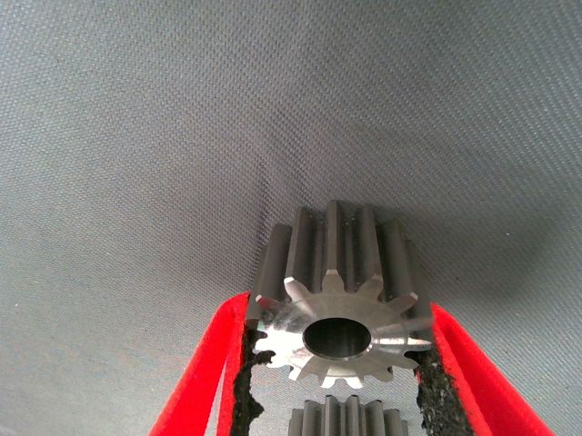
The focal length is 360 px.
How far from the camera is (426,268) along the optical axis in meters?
0.100

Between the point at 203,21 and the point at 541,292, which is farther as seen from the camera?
the point at 541,292

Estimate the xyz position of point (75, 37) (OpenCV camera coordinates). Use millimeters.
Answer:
(-45, -38, 72)

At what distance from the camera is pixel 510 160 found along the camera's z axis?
0.261ft

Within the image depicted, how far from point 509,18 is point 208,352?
0.284 ft

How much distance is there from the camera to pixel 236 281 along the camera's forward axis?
0.108m

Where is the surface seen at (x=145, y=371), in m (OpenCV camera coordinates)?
(-0.062, 0.061, 0.144)

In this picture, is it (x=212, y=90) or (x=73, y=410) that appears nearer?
(x=212, y=90)

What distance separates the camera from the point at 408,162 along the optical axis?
3.21 inches

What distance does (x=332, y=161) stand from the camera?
83 mm

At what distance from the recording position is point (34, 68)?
0.248 feet

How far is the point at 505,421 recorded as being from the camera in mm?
62

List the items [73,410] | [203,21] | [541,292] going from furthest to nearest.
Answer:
[73,410] → [541,292] → [203,21]

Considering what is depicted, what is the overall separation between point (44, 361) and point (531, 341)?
0.613 feet

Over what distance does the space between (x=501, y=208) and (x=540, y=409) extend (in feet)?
0.340

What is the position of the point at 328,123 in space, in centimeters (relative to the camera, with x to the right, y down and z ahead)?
(0.7, -2.2, 7.8)

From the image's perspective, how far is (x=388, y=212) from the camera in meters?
0.090

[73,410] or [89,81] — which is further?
[73,410]

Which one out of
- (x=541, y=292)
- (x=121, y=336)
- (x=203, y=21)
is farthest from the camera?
(x=121, y=336)

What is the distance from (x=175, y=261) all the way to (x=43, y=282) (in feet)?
0.165

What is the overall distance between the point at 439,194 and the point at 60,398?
19.0 cm

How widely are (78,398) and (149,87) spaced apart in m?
0.159

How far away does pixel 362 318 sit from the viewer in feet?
0.236
